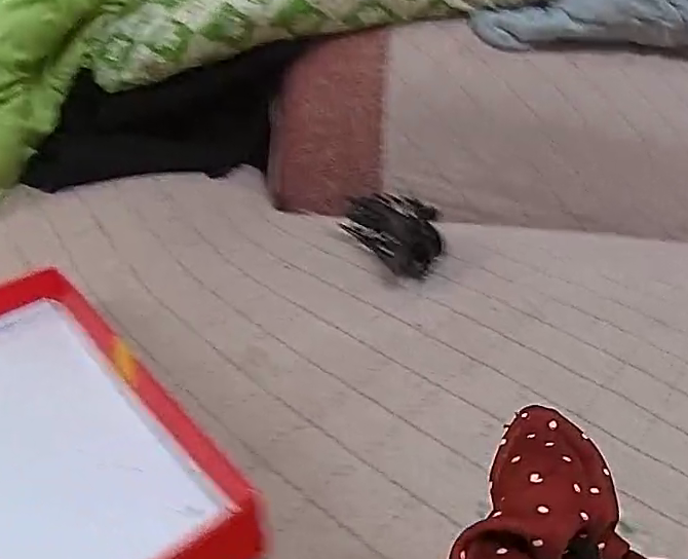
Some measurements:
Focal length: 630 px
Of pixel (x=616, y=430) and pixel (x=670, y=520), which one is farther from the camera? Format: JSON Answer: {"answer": "pixel (x=616, y=430)"}
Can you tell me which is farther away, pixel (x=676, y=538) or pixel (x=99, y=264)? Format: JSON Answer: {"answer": "pixel (x=99, y=264)"}
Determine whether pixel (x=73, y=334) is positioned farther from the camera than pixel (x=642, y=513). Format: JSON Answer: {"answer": true}
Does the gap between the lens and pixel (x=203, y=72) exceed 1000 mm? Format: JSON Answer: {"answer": false}
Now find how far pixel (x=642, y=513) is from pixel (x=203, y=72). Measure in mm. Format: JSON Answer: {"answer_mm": 534}
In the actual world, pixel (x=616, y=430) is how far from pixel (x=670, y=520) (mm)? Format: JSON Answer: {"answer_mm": 64}
